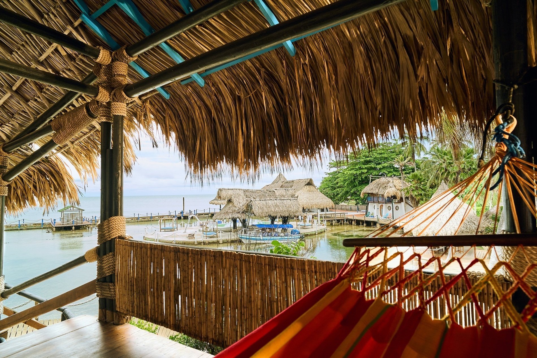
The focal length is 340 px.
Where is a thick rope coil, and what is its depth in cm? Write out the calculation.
Pixel: (72, 123)
Endpoints: (52, 138), (96, 105)
Size in pixels = √((96 − 52)² + (138 − 105)²) = 55 px
Real size ≈ 41.7 cm
Depth = focal length × real size ÷ size in pixels = 340 × 41.7 ÷ 55 = 257.8 cm
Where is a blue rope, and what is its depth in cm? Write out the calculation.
Pixel: (510, 151)
Endpoints: (495, 188), (508, 123)
Size in pixels = √((508 − 495)² + (188 − 123)²) = 66 px
Real size ≈ 22.8 cm
Depth = focal length × real size ÷ size in pixels = 340 × 22.8 ÷ 66 = 117.5 cm
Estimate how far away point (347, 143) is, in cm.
210.9
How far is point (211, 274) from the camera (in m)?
2.063
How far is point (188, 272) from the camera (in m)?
2.143
